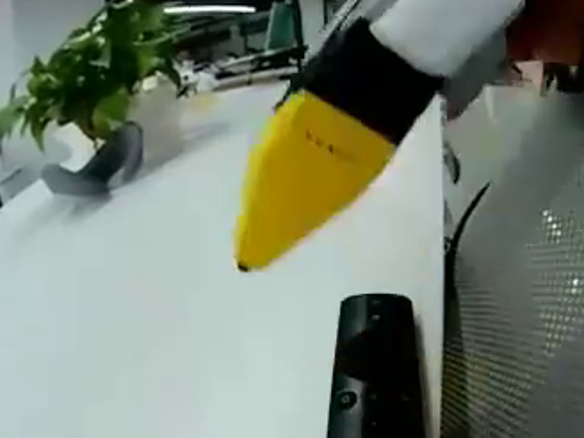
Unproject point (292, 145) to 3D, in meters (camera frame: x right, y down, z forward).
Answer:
(0.000, -0.016, 0.079)

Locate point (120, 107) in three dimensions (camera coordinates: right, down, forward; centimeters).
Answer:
(-27.7, -19.3, 54.3)

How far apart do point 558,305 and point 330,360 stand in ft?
0.352

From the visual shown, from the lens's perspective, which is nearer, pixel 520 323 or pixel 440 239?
pixel 520 323

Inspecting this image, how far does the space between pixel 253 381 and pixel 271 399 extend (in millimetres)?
15

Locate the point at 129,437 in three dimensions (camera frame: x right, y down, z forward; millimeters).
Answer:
(-86, 96, 150)

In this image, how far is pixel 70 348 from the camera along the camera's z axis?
0.222 m

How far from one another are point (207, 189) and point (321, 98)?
35.8 cm

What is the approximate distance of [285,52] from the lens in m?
1.578

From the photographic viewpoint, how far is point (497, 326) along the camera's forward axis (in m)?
0.151

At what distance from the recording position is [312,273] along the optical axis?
236 millimetres

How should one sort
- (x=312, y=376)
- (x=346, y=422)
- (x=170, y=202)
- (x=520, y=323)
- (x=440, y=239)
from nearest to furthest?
(x=346, y=422), (x=520, y=323), (x=312, y=376), (x=440, y=239), (x=170, y=202)

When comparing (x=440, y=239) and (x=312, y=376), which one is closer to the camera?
(x=312, y=376)

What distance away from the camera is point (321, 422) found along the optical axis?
0.139 m

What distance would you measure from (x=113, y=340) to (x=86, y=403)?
49mm

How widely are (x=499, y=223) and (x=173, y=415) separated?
19.8 centimetres

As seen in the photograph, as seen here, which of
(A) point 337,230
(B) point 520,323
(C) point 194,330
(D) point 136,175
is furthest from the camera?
(D) point 136,175

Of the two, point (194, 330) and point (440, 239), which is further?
point (440, 239)

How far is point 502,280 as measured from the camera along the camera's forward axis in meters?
0.163

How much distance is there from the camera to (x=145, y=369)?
18.9 cm

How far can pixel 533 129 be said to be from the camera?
18.3cm

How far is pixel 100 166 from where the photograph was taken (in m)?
0.558

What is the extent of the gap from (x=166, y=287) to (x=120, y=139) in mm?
403
